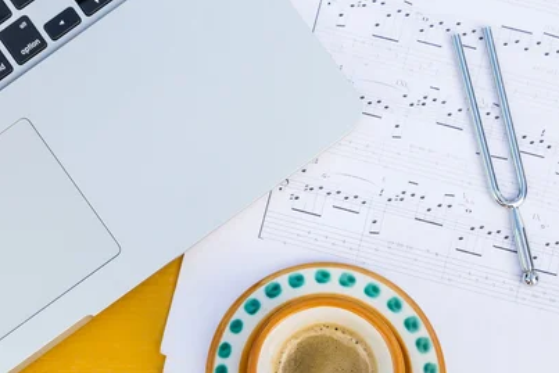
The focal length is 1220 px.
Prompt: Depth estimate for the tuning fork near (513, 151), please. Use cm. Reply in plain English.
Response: Looking through the camera, the tuning fork near (513, 151) is about 57.0 cm away.

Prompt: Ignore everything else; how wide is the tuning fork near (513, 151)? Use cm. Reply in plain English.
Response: The span of the tuning fork near (513, 151) from edge to edge is 1.8 cm.

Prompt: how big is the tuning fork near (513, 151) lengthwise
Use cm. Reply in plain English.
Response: Measured end to end, the tuning fork near (513, 151) is approximately 12.1 cm.

